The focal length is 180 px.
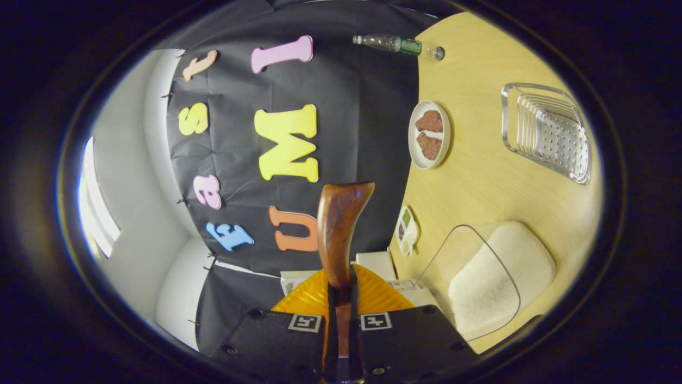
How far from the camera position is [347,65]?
19.25 inches

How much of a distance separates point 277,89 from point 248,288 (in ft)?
4.273

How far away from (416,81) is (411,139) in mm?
300

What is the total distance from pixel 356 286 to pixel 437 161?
1.318ft

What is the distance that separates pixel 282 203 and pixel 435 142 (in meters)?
0.696

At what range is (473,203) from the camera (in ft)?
0.910

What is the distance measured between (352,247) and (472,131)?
779 mm

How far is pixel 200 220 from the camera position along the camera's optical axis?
89.0cm

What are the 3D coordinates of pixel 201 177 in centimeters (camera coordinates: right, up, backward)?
(-80.1, 10.2, -76.4)

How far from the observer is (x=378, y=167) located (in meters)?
0.673

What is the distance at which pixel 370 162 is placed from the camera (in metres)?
0.667

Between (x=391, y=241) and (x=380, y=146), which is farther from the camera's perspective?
(x=391, y=241)

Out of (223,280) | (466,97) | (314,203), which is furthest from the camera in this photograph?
(223,280)

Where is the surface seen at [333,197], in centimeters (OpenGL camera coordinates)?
(-0.4, -0.3, -8.2)

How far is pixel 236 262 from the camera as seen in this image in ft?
3.327

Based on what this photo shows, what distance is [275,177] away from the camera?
0.753 metres

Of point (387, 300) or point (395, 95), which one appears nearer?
point (387, 300)

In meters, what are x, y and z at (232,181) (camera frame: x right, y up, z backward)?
(-0.556, 0.064, -0.772)

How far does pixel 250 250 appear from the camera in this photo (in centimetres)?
95.1

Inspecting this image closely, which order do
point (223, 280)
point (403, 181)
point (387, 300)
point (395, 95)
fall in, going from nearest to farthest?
1. point (387, 300)
2. point (395, 95)
3. point (403, 181)
4. point (223, 280)

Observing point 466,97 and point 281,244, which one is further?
point 281,244

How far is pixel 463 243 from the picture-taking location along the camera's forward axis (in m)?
0.293

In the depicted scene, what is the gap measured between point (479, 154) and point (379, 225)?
60.0cm
